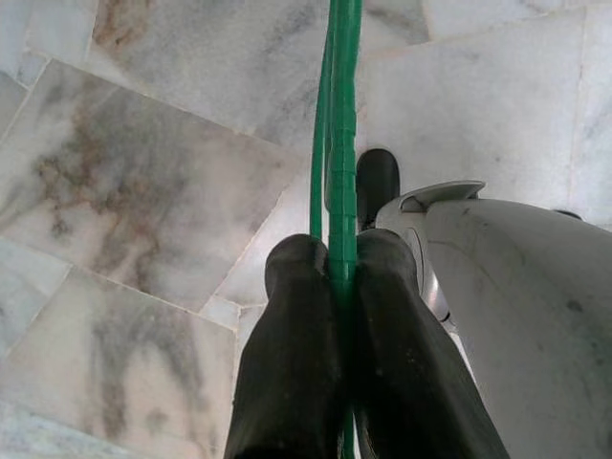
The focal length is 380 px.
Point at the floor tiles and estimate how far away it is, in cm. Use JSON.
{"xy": [123, 173], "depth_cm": 63.7}
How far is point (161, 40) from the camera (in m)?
0.588
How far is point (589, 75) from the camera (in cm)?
55.0
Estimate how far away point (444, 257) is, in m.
0.225
